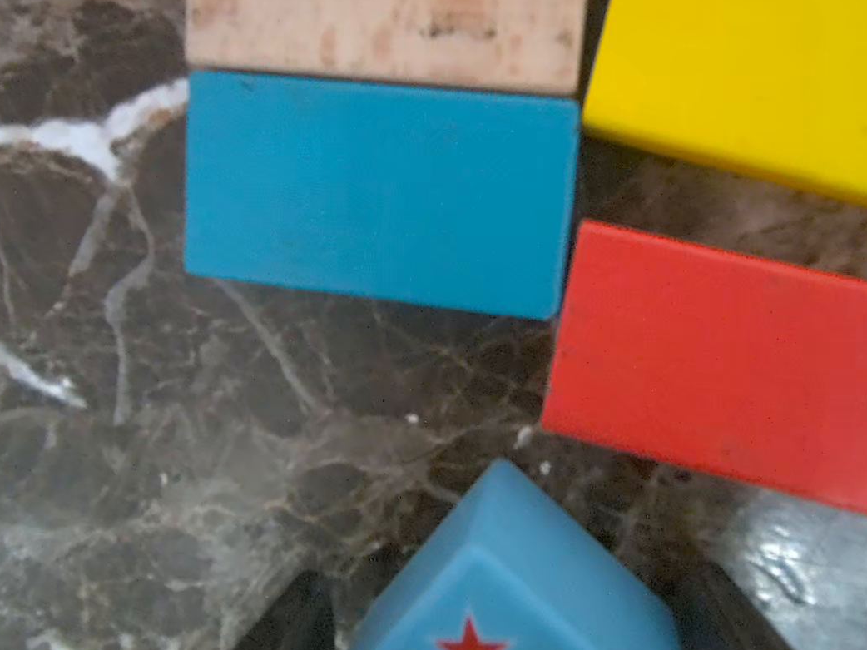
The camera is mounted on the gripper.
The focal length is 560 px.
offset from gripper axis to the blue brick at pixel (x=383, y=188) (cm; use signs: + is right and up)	-2, 6
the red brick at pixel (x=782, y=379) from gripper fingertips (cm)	6
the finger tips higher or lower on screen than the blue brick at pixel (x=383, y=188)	lower
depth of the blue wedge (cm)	7
